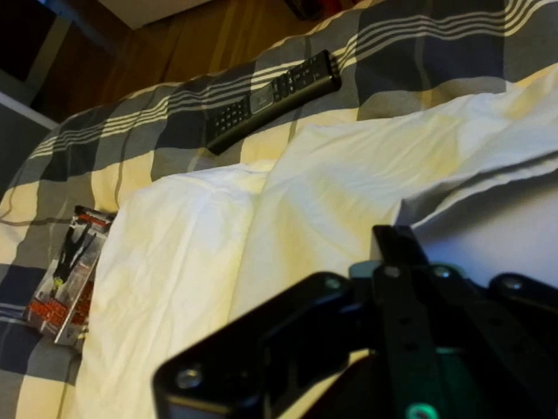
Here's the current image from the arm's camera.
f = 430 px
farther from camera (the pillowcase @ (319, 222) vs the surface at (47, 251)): surface at (47, 251)
